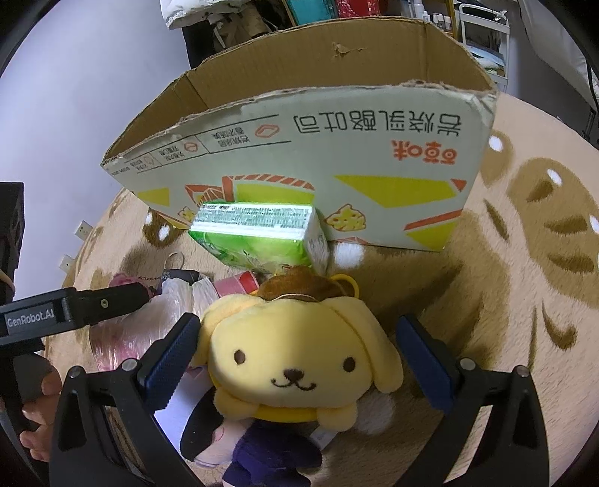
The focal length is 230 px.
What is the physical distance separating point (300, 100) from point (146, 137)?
0.595 ft

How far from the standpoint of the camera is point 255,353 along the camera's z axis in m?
0.088

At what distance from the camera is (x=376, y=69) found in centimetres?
14.5

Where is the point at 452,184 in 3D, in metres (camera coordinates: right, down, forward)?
(0.063, -0.026, 0.077)

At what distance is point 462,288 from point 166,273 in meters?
0.212

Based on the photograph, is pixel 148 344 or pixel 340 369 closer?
pixel 340 369

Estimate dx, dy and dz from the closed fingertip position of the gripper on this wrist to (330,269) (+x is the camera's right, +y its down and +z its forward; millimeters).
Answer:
(20, -22, 22)

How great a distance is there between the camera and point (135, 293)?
123 mm

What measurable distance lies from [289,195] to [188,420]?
0.134m

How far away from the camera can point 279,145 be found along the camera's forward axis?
0.279 ft

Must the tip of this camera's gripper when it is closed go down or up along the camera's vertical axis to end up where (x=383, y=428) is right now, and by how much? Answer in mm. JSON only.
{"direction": "down", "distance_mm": 65}

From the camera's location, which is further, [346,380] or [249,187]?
[249,187]

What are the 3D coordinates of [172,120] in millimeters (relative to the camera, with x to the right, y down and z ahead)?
(-130, -132, 184)

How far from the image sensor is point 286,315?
0.098 m

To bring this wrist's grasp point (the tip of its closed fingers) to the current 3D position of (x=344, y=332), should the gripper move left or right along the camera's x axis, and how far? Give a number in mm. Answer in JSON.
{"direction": "right", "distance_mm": 19}

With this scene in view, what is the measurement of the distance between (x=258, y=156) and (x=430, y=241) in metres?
0.106

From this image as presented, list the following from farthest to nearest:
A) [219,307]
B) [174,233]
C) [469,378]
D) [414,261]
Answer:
[174,233] > [414,261] > [219,307] > [469,378]

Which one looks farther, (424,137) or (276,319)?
(276,319)

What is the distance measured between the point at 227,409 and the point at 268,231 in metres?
0.089

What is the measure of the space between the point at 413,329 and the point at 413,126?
80mm

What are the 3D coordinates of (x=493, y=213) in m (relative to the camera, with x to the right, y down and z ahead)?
(0.145, -0.026, 0.124)

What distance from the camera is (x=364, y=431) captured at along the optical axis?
0.097m

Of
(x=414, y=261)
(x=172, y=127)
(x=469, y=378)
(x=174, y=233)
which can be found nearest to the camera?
(x=469, y=378)

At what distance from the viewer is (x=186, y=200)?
14.9 cm

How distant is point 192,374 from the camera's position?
3.97 inches

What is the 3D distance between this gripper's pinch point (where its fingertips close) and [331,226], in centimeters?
5.3

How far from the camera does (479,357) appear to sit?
0.303 feet
